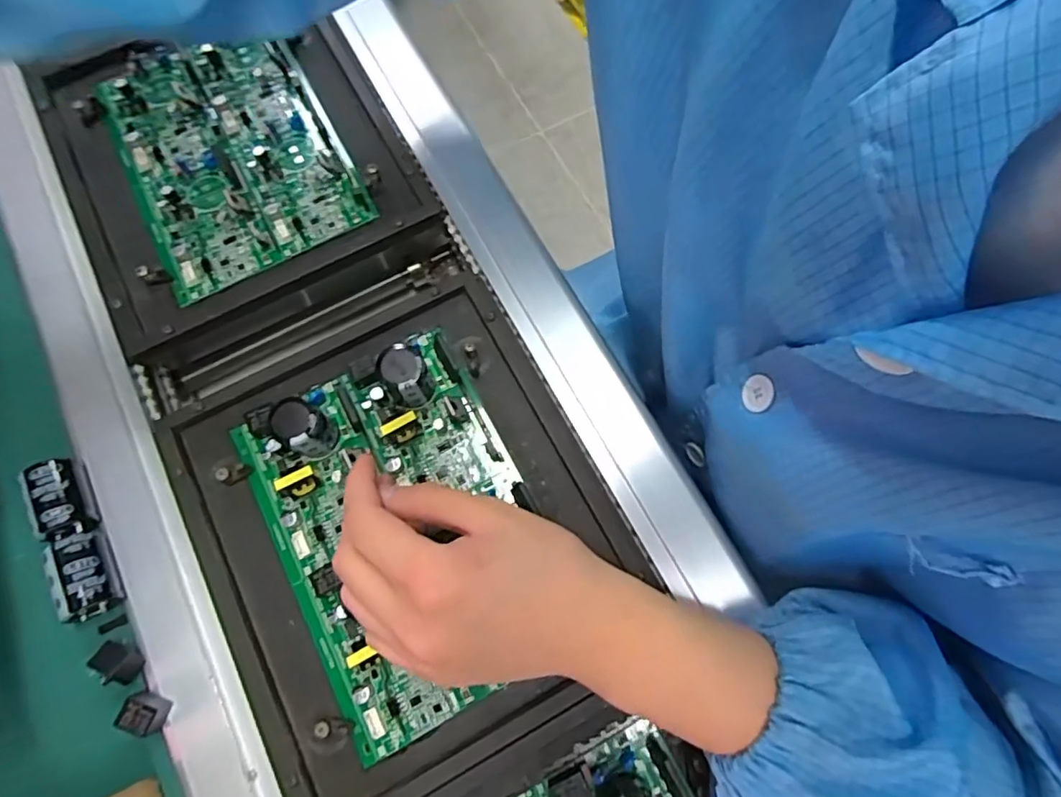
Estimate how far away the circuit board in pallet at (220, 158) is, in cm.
42.8
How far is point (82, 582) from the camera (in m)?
0.317
